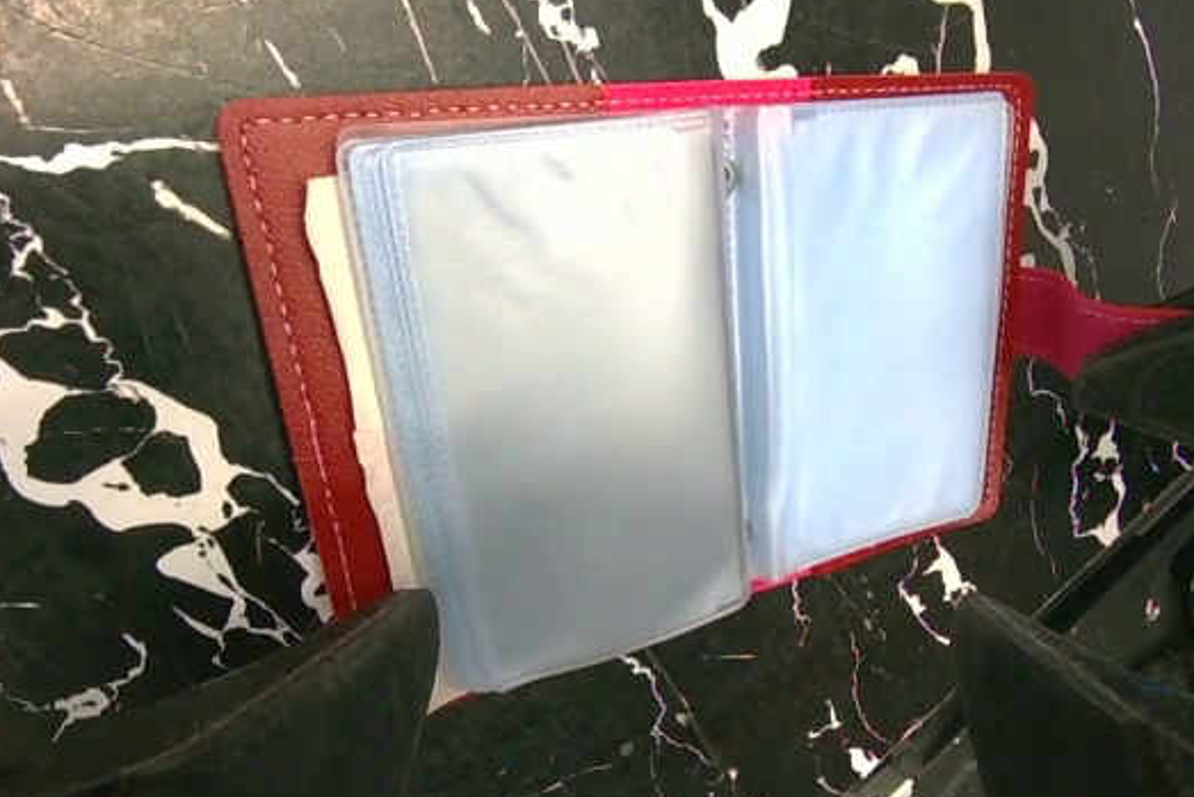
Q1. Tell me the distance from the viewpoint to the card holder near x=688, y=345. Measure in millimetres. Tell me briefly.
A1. Relative to the camera, the card holder near x=688, y=345 sits at a depth of 161 millimetres.

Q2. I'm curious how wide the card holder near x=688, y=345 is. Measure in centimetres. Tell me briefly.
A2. The width across the card holder near x=688, y=345 works out to 9.4 centimetres.

